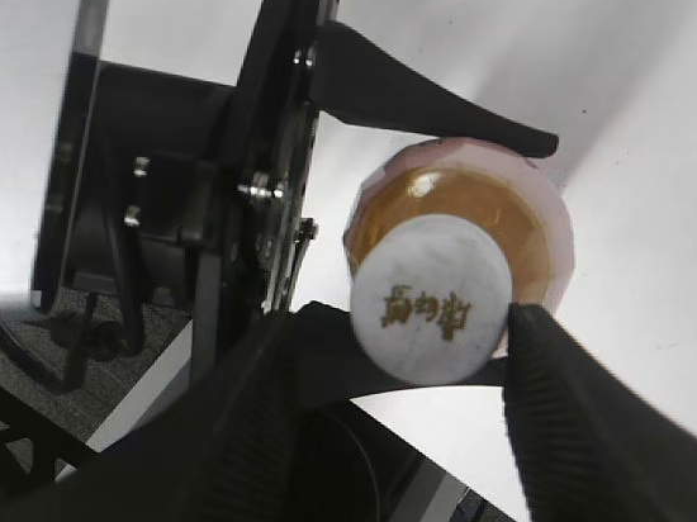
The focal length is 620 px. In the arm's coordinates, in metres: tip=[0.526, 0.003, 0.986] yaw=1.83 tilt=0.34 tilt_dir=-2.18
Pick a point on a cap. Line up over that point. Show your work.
Cap: pixel (431, 297)
Where the gripper would land: (402, 356)
Error right in the picture ≈ 0.007 m
Error up in the picture ≈ 0.014 m
Picture right, in the arm's axes = (cos(yaw), sin(yaw)) = (cos(1.83), sin(1.83)) = (-0.256, 0.967)
Picture up, in the arm's axes = (-sin(yaw), cos(yaw)) = (-0.967, -0.256)
Move = error right · picture right + error up · picture up = 0.007 · (-0.256, 0.967) + 0.014 · (-0.967, -0.256) = (-0.015, 0.003) m
New position = tip + move = (0.526, 0.003) + (-0.015, 0.003) = (0.511, 0.006) m
Distance to move = √((-0.015)² + 0.003²) = 0.015 m
Already lined up (within 0.02 m)? 0.015 < 0.02, so yes
